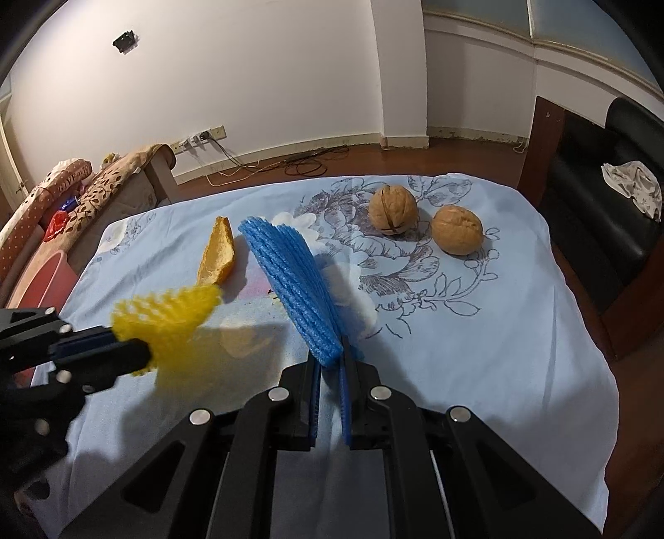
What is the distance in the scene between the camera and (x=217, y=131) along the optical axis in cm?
135.3

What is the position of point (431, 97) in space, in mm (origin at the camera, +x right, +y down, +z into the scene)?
(677, -1230, 1284)

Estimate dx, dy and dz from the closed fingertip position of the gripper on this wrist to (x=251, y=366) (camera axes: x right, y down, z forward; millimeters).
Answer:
(-46, 12, 7)

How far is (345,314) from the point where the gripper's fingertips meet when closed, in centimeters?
2.8

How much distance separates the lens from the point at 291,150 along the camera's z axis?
59.12 inches

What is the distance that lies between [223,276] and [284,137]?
159.1 centimetres

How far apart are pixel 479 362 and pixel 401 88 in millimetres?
1545

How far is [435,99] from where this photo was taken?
1291 millimetres

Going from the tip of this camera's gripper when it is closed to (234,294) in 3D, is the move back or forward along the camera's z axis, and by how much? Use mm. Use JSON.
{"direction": "forward", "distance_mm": 42}

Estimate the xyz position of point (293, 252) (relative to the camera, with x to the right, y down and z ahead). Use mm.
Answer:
(-19, -15, 131)

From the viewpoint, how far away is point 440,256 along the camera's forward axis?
0.166 m

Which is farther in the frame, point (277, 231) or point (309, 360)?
point (277, 231)

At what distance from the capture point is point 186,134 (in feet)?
4.359

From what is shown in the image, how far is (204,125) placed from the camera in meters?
1.308

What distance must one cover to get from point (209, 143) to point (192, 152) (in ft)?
0.503

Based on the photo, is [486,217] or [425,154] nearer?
[486,217]

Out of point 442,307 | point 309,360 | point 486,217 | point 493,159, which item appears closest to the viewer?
point 309,360

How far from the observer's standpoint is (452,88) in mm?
1210

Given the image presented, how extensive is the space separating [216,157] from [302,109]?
67.2cm

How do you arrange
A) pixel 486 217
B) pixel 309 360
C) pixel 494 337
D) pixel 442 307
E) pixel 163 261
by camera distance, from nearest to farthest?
pixel 309 360 → pixel 494 337 → pixel 442 307 → pixel 486 217 → pixel 163 261

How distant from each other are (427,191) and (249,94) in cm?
156.9

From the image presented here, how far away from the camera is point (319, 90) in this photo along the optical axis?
3.983 feet

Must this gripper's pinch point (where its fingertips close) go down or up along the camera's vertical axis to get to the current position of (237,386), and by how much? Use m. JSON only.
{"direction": "down", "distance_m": 0.023}

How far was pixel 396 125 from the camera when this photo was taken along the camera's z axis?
130.1 cm

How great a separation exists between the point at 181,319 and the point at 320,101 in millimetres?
1606

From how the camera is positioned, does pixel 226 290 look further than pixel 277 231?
Yes

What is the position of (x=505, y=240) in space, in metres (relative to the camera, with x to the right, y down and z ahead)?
(0.132, -0.031, 0.158)
